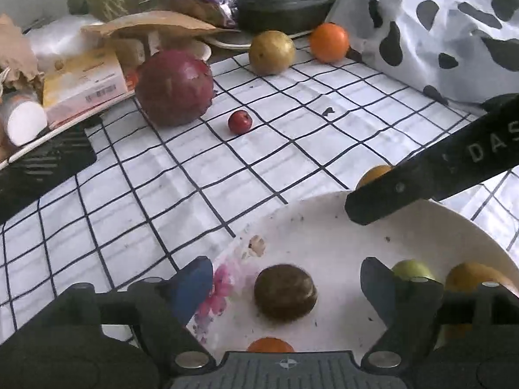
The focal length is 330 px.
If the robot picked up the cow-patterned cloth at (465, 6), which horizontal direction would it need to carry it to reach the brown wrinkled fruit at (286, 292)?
left
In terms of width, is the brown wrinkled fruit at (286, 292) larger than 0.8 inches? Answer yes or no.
yes
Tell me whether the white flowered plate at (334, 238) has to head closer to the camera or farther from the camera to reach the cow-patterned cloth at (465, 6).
farther
